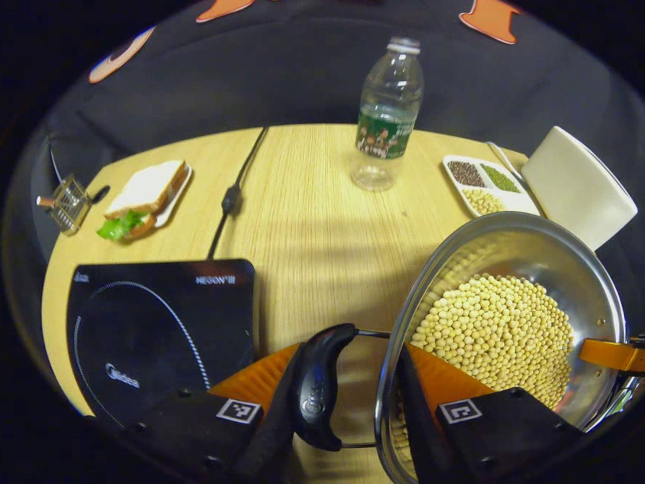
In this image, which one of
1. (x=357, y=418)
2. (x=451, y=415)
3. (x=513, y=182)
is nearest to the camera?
(x=451, y=415)

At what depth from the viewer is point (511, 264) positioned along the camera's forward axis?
165 millimetres

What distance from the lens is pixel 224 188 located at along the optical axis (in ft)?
0.946

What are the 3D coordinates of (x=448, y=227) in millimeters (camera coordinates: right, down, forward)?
(153, -21, 253)

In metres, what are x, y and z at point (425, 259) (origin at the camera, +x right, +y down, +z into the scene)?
(0.109, 0.021, 0.228)

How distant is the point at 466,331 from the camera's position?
14.5 cm

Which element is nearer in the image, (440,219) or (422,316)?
(422,316)

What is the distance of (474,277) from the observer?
6.78 inches

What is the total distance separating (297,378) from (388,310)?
124 millimetres

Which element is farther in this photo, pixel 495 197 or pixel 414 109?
pixel 495 197

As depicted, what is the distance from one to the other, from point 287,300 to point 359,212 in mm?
139

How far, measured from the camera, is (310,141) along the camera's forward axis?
1.188 ft

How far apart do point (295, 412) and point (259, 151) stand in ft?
1.256

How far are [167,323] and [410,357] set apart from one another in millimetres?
175

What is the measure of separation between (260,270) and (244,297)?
0.206 ft

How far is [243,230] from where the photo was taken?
250 mm

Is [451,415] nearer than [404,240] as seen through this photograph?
Yes

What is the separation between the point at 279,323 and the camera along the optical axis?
190mm

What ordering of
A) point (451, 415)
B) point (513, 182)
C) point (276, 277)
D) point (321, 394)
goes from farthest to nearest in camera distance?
point (513, 182) → point (276, 277) → point (321, 394) → point (451, 415)

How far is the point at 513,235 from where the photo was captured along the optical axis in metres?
0.142

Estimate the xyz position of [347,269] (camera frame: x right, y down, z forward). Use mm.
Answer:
(24, 31, 222)

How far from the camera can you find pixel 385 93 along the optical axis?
0.173m

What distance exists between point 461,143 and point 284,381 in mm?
544
